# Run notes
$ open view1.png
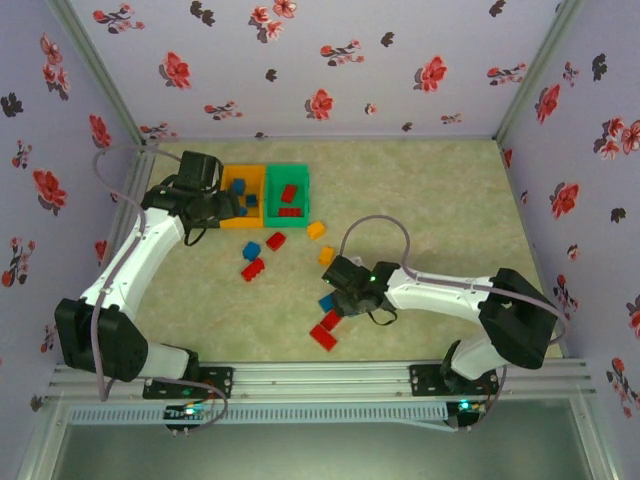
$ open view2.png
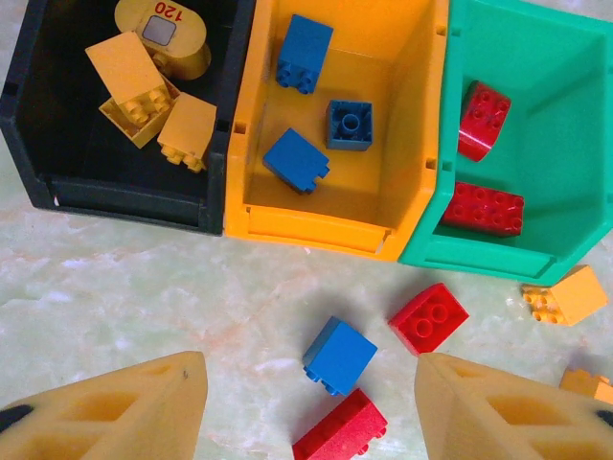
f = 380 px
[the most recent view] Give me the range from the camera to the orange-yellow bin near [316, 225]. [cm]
24.5 centimetres

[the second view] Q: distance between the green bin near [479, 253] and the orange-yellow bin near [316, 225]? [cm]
11.5 centimetres

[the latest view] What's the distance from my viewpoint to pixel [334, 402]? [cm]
27.4 centimetres

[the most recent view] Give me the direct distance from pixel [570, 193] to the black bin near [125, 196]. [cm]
29.9 centimetres

